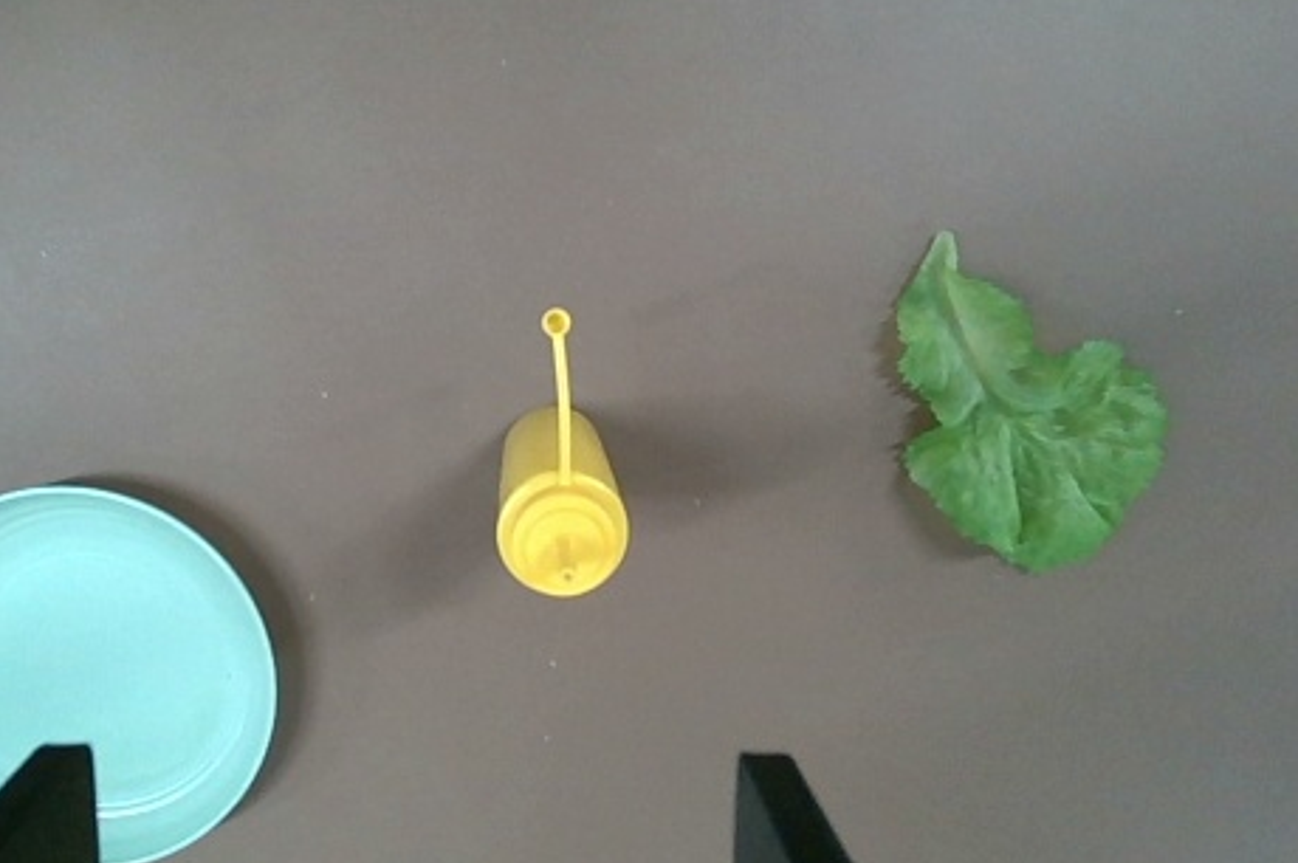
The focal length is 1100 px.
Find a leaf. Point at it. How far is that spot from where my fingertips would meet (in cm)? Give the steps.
Where the fingertips would meet: pixel (426, 776), depth: about 16.4 cm
Leaf: pixel (1028, 438), depth: about 51.8 cm
Forward = object depth - fingertip depth = 51.8 - 16.4 = 35.4 cm
Right of the fingertips: about 26.3 cm
Down from the fingertips: about -3.2 cm
Total distance = sqrt(forward^2 + right^2 + down^2) = sqrt(35.4^2 + 26.3^2 + (-3.2)^2) = 44.2 cm
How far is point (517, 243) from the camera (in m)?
0.521
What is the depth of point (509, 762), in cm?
56.1
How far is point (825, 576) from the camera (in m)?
0.543
